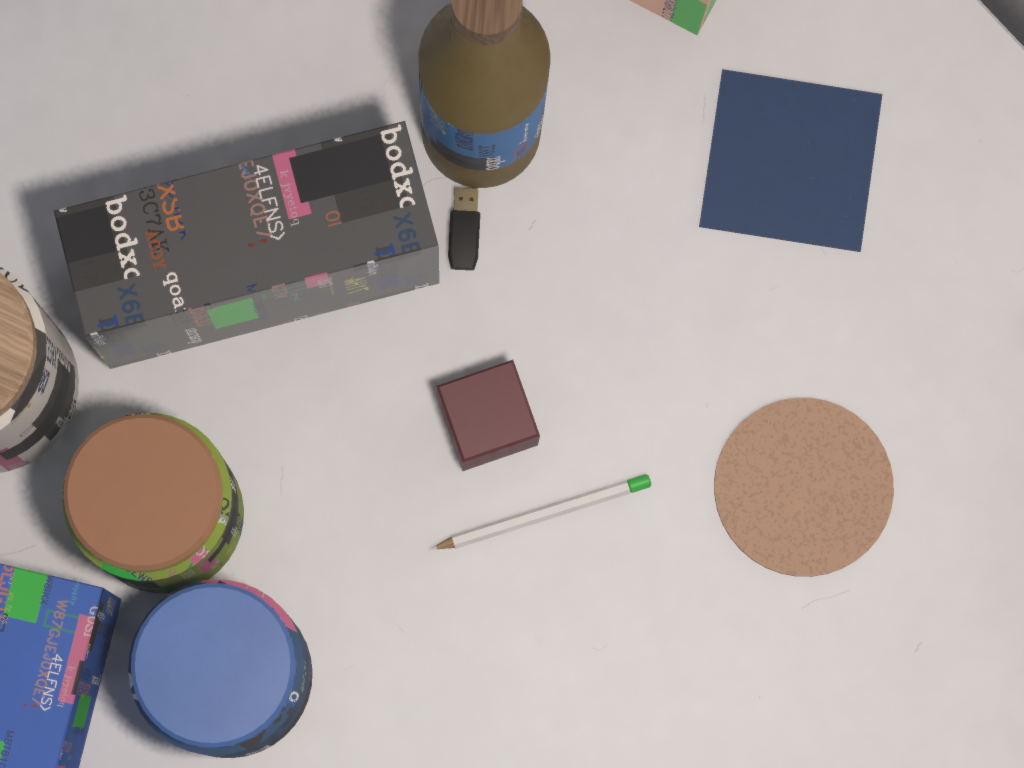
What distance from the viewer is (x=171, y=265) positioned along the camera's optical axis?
51.27 inches

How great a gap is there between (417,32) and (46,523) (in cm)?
30.7

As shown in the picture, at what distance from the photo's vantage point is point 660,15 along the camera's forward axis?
1424 millimetres

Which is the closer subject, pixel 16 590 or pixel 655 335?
pixel 16 590

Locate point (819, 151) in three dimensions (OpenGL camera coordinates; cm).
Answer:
(15.4, 11.7, -141.5)

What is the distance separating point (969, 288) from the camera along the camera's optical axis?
1.409 m

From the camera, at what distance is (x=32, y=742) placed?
1290 millimetres

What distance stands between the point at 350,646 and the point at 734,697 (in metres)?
0.189

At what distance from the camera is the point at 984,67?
4.678 feet

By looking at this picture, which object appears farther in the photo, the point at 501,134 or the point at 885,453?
the point at 885,453

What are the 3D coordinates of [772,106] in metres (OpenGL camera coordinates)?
(0.131, 0.139, -1.418)

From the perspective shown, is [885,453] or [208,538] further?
[885,453]

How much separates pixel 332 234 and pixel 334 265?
15 millimetres

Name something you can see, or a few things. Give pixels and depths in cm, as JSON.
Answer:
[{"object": "jar", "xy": [153, 502], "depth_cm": 127.8}, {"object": "tile", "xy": [791, 160], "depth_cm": 141.4}]

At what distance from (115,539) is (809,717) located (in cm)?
35.2

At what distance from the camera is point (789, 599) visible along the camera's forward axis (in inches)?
54.50

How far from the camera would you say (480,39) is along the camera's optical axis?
1194mm

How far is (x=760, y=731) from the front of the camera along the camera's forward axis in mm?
1374
